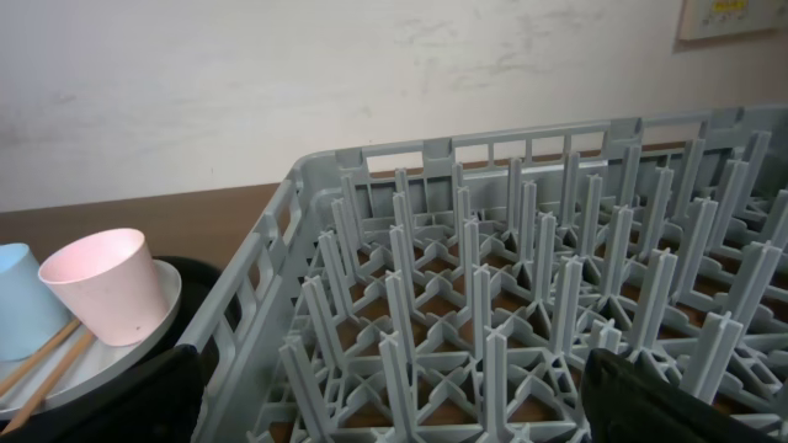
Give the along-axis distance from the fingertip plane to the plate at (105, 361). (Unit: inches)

7.3

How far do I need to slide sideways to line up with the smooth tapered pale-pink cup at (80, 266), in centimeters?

left 26.6

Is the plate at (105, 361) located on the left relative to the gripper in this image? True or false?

True

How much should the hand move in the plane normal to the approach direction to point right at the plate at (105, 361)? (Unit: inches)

left 9.7, down 7.1

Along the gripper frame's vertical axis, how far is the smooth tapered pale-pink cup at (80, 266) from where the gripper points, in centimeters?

down 10.5

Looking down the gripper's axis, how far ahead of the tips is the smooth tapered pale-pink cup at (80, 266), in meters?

0.217

